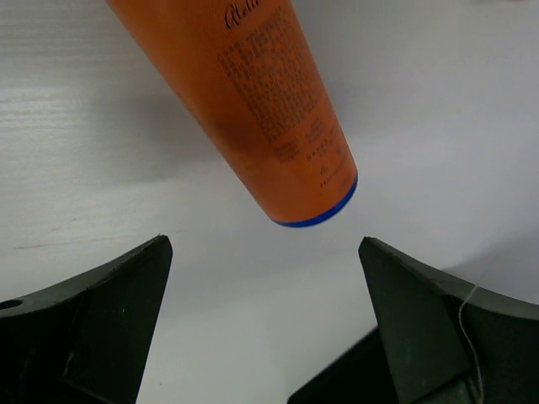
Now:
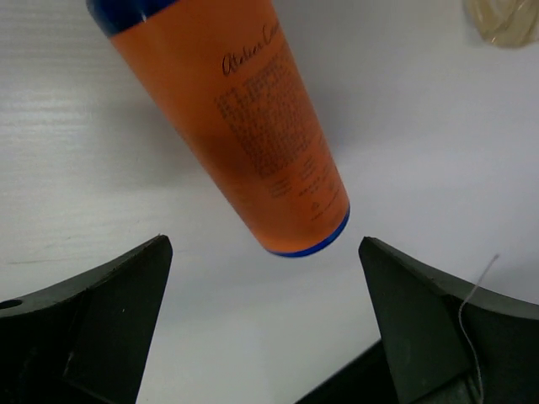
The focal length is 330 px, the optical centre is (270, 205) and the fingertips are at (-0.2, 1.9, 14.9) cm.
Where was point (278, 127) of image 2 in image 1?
[284, 85]
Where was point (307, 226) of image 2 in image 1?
[315, 192]
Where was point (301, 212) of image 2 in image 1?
[309, 177]
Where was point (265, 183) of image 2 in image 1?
[272, 147]
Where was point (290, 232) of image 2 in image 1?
[297, 199]
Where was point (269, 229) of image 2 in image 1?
[276, 197]
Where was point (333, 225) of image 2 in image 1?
[341, 191]
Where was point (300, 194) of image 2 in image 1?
[307, 158]
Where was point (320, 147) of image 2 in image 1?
[326, 109]
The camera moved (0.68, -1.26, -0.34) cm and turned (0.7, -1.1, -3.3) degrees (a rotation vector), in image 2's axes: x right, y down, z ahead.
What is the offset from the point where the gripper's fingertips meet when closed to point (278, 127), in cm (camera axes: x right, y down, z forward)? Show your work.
In image 1: (284, 85)
Lens distortion: small
Corrected for the turn = (284, 85) rotated by (-0.7, 1.1, 3.3) degrees = (297, 91)
Disparity in y = 91 - 127 = -36 px
Pixels from centre = 91 - 205 = -114 px
Depth = (focal length * move down - pixels from centre * move ahead) / disparity = (330 * (-1.26) - (-114) * (-0.34)) / (-36) = (-415.8 - 38.76) / (-36) = -454.56 / (-36) = 12.6 cm
Right of the camera = (x - centre x) * depth / focal length = (278 - 270) * 12.6 / 330 = 0.3 cm
Down from the camera = (y - centre y) * depth / focal length = (127 - 205) * 12.6 / 330 = -3.0 cm
Offset = (right, down, depth) - fingertips = (0.3, -3.0, 12.6) - (-0.2, 1.9, 14.9) = (0.5, -4.9, -2.3) cm
If I closed now, would that point be between the fingertips? no
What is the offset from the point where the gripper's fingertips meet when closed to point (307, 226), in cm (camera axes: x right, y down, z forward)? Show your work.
In image 1: (315, 192)
Lens distortion: small
Corrected for the turn = (315, 192) rotated by (-0.7, 1.1, 3.3) degrees = (322, 199)
Disparity in y = 199 - 226 = -27 px
Pixels from centre = 199 - 205 = -6 px
Depth = (focal length * move down - pixels from centre * move ahead) / disparity = (330 * (-1.26) - (-6) * (-0.34)) / (-27) = (-415.8 - 2.04) / (-27) = -417.84 / (-27) = 15.5 cm
Right of the camera = (x - centre x) * depth / focal length = (307 - 270) * 15.5 / 330 = 1.7 cm
Down from the camera = (y - centre y) * depth / focal length = (226 - 205) * 15.5 / 330 = 1.0 cm
Offset = (right, down, depth) - fingertips = (1.7, 1.0, 15.5) - (-0.2, 1.9, 14.9) = (1.9, -0.9, 0.6) cm
If I closed now, would that point be between the fingertips? maybe
